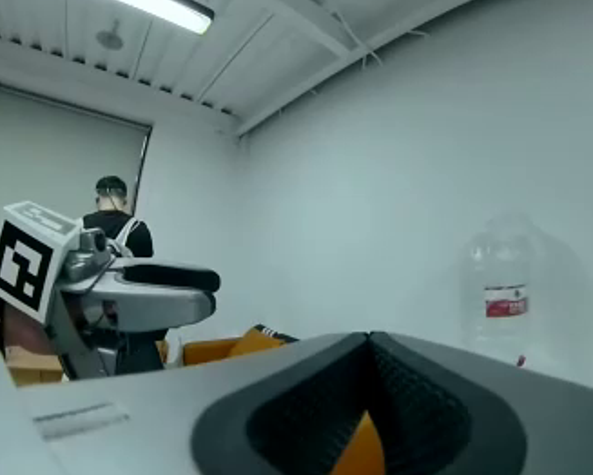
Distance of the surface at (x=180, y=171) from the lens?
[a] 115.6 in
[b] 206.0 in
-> [a] 115.6 in
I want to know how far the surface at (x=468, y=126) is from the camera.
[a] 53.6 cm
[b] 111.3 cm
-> [b] 111.3 cm
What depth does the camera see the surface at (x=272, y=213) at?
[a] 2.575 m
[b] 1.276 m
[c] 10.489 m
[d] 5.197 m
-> [a] 2.575 m
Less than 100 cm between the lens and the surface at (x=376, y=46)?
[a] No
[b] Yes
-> [a] No
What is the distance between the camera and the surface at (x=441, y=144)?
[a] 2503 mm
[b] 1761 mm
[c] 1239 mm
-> [c] 1239 mm
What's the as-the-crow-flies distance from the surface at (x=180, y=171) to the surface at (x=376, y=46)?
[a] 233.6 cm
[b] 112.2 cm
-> [a] 233.6 cm
